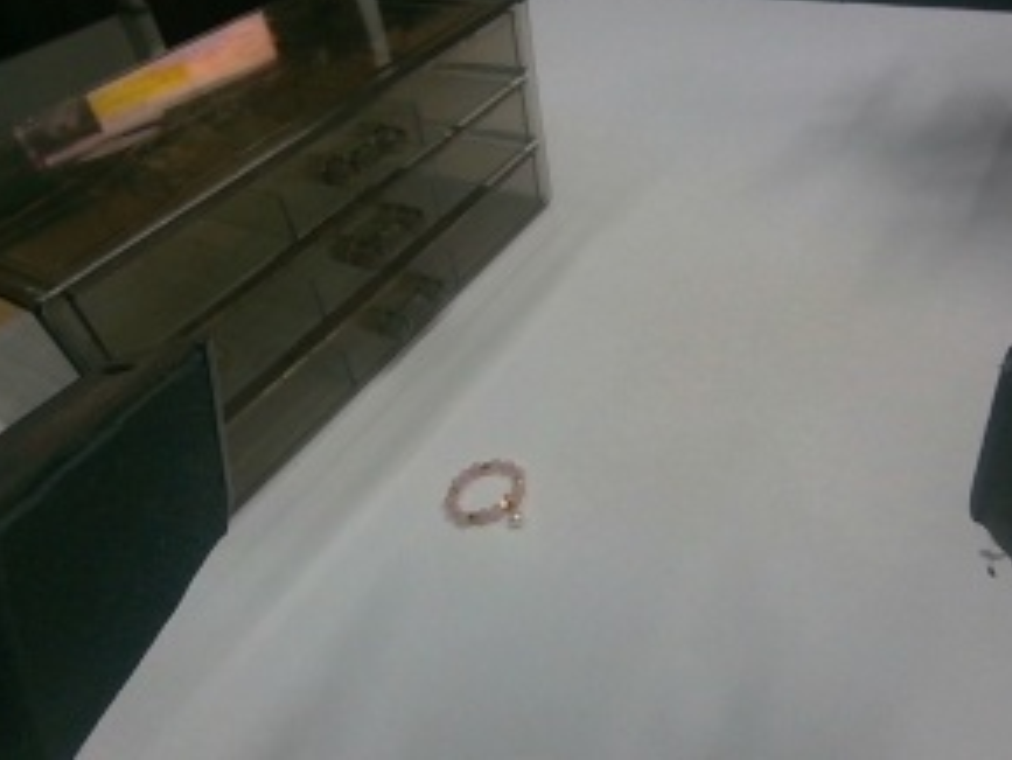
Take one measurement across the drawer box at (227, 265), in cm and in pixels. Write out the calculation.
Physical span ≈ 23.6 cm
Endpoints: (13, 366), (536, 120)
Span in pixels = sqrt((536 - 13)^2 + (366 - 120)^2) = 578 px
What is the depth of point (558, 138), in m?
0.453
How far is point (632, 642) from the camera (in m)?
0.216
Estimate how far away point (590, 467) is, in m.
0.265
